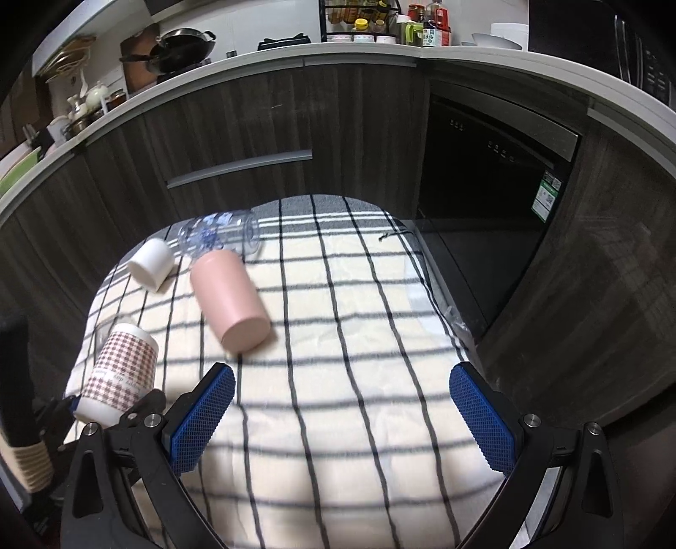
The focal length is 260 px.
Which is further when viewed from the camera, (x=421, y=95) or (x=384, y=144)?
(x=384, y=144)

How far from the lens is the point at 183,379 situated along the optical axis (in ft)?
0.812

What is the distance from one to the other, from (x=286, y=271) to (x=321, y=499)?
11.10 inches

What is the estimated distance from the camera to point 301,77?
610 millimetres

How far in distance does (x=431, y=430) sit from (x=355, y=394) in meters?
0.082

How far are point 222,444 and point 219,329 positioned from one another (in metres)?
0.118

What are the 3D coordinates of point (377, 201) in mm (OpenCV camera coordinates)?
(142, -356, 998)

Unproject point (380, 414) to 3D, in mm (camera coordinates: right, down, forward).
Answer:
(37, 117, 223)

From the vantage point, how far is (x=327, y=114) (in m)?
0.721

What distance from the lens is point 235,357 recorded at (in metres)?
0.269

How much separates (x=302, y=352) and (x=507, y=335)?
0.488 meters

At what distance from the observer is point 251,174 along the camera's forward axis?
849 millimetres

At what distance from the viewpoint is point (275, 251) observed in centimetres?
38.2

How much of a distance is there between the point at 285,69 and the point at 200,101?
0.303 meters

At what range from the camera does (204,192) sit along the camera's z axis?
869mm

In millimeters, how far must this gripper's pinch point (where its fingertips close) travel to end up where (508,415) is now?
84

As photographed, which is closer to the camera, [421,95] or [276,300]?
[276,300]

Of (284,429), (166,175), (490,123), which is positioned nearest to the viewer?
(284,429)

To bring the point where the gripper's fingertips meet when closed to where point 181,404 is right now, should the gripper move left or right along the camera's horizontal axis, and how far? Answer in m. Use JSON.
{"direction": "left", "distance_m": 0.058}

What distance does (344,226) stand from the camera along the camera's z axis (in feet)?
1.358

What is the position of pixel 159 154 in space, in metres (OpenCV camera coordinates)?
(-0.688, -0.511, 0.701)

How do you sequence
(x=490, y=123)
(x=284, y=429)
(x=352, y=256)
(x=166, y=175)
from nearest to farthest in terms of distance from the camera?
(x=284, y=429)
(x=352, y=256)
(x=490, y=123)
(x=166, y=175)

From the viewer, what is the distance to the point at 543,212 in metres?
0.342

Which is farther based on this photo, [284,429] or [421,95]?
[421,95]

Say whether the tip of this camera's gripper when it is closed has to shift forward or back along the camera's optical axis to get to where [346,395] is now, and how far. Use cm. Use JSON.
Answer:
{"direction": "forward", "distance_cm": 10.8}

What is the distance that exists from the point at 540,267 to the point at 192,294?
0.591 meters

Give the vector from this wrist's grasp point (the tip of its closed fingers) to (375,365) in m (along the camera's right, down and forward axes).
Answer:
(0.034, 0.041, 0.129)
